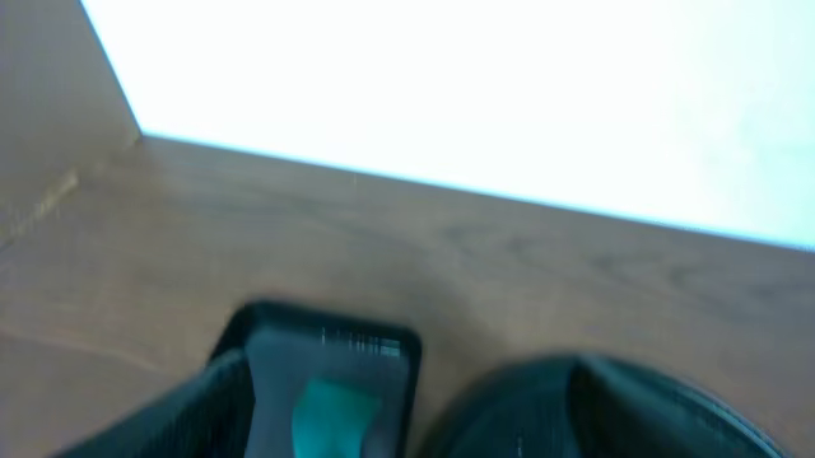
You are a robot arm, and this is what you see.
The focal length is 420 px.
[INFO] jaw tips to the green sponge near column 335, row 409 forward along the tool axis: 17.9 cm
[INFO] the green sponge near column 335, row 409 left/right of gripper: left
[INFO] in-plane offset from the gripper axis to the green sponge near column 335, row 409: left: 6.4 cm, down: 22.1 cm
